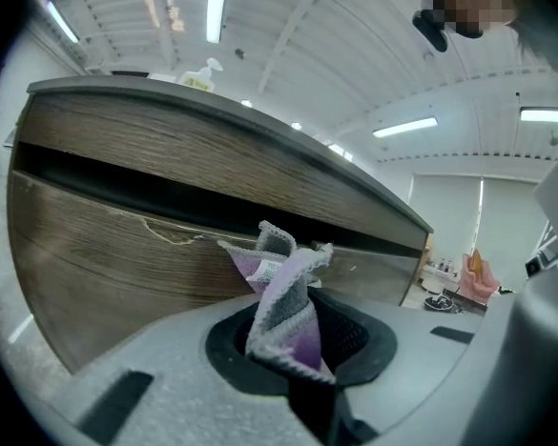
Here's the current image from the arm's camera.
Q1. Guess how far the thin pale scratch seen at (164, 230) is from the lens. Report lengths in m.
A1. Looks like 0.094m.

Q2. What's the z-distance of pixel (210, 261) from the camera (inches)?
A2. Roughly 4.4in from the viewpoint.

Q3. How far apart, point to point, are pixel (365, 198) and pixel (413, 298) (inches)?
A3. About 97.1in, straight-line.

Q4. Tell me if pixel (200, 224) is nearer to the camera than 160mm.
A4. Yes.

